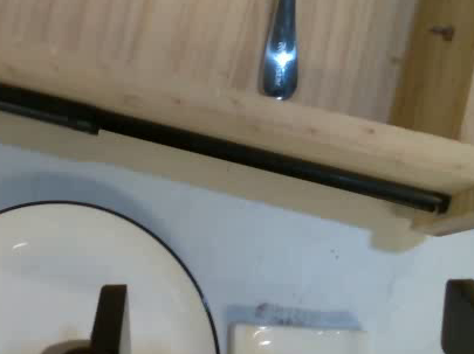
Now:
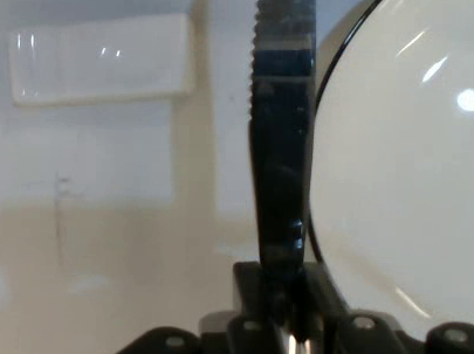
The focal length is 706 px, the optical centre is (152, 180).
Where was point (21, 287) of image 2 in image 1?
out of view
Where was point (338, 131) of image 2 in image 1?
out of view
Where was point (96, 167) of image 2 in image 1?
out of view
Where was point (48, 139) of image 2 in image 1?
out of view
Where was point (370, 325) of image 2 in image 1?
on the gripper
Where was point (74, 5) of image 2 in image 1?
out of view
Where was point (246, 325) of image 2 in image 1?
on the gripper
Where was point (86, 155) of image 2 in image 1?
out of view
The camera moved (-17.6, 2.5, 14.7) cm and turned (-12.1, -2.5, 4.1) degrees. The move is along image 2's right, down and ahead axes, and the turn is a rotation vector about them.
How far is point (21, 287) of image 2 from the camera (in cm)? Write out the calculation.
In image 1: out of view, so can't triangulate
Depth: about 30.7 cm
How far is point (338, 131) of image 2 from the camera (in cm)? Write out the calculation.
In image 1: out of view, so can't triangulate
Depth: about 26.6 cm
